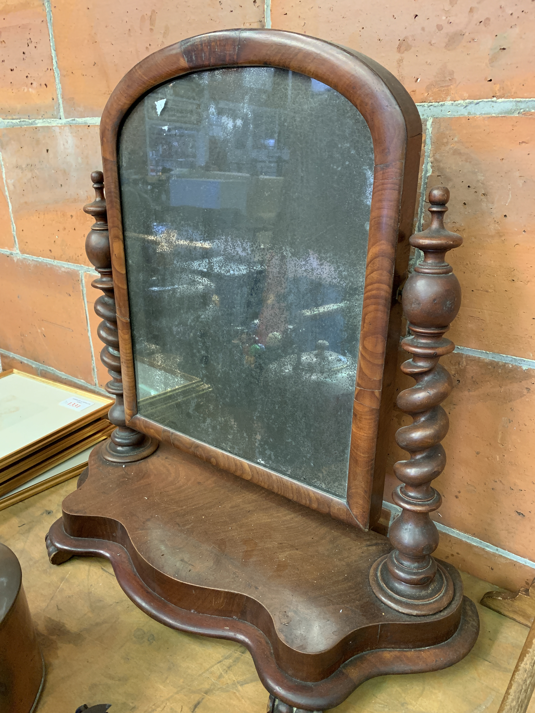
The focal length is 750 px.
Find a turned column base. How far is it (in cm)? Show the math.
Pixel: (411, 592)
Opposite edges: (369, 582), (451, 599)
Size in the image = sqrt((451 - 369)**2 + (599 - 582)**2) = 84 px
True size ~ 9.6 cm
Depth = focal length * true size / size in the image = 750 * 9.6 / 84 = 85.7 cm
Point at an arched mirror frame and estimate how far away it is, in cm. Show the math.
Pixel: (382, 240)
Opposite edges: (264, 30), (347, 522)
Size in the image = sqrt((347 - 264)**2 + (522 - 30)**2) = 499 px
True size ~ 52.6 cm
Depth = focal length * true size / size in the image = 750 * 52.6 / 499 = 79.1 cm
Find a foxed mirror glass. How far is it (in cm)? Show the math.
Pixel: (247, 263)
Opposite edges: (233, 70), (265, 466)
Size in the image = sqrt((265 - 233)**2 + (466 - 70)**2) = 397 px
True size ~ 46.7 cm
Depth = focal length * true size / size in the image = 750 * 46.7 / 397 = 88.2 cm
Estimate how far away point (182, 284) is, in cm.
95.1
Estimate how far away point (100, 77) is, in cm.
115.3
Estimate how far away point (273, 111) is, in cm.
80.8
